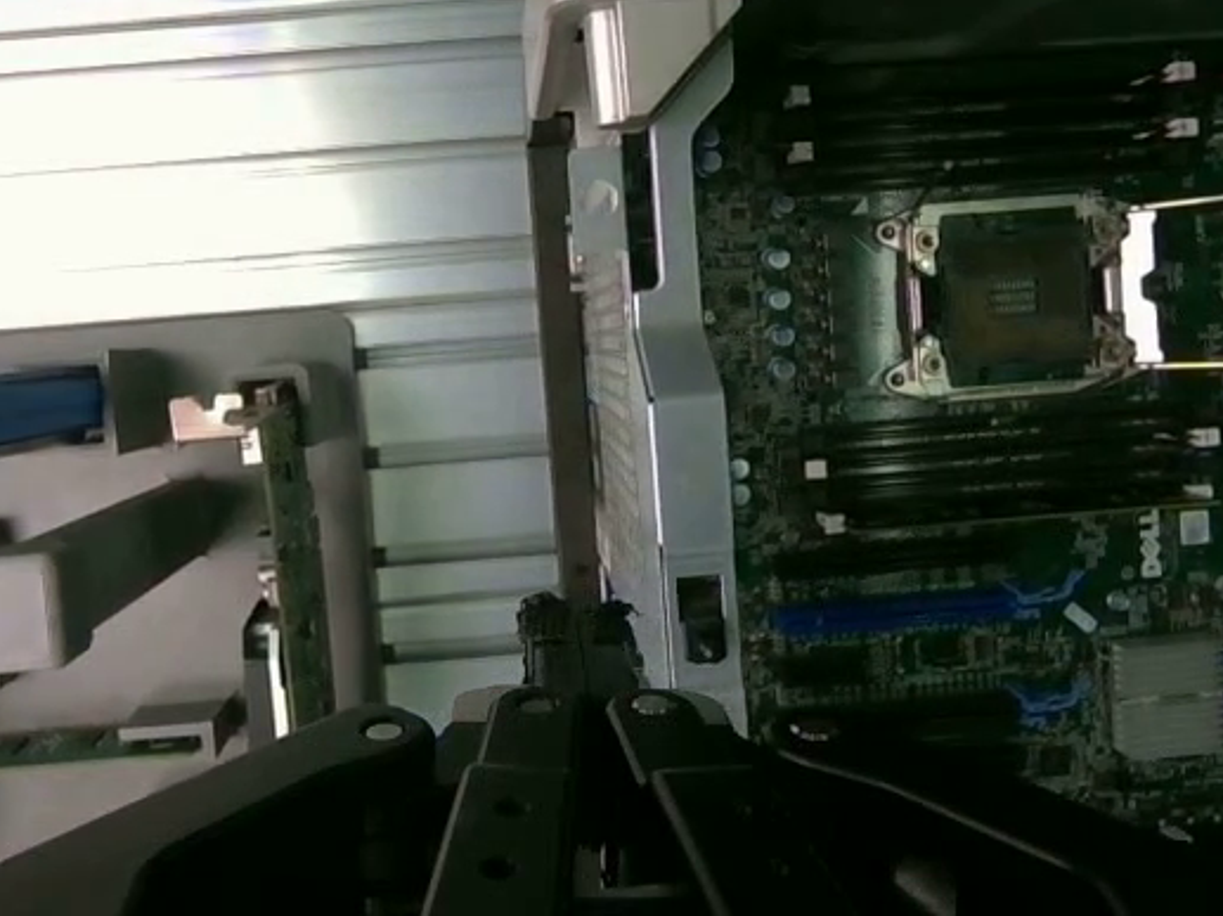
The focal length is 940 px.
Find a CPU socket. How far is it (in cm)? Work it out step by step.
Position in the image: (1011, 311)
Edges: (899, 304), (1119, 291)
Size in the image = sqrt((1119 - 899)**2 + (304 - 291)**2) = 220 px
Actual size ~ 8.3 cm
Distance = focal length * actual size / size in the image = 940 * 8.3 / 220 = 35.5 cm
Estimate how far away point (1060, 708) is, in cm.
34.7
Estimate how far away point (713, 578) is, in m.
0.205
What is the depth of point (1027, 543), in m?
0.355
